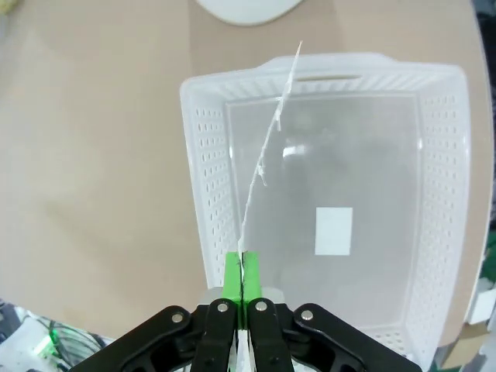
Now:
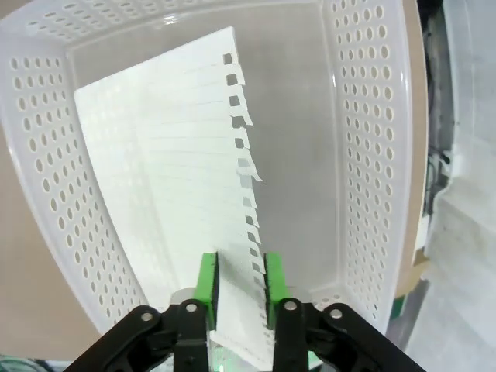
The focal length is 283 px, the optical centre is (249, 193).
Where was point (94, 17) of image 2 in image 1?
[255, 89]
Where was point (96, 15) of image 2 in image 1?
[257, 88]
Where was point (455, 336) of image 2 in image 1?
out of view
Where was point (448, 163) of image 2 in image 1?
out of view
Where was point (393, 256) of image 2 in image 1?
[443, 300]
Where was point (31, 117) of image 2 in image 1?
[206, 152]
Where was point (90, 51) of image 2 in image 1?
[246, 110]
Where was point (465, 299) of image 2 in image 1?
out of view
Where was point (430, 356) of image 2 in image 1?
out of view
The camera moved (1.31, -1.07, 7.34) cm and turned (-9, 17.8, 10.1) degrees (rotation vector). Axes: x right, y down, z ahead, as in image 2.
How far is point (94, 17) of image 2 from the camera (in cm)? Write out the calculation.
In image 1: (255, 89)
Lens distortion: too large to triangulate
Depth ≈ 12.2 cm
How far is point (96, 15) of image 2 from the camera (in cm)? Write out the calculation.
In image 1: (257, 88)
Lens distortion: too large to triangulate
Depth ≈ 12.0 cm
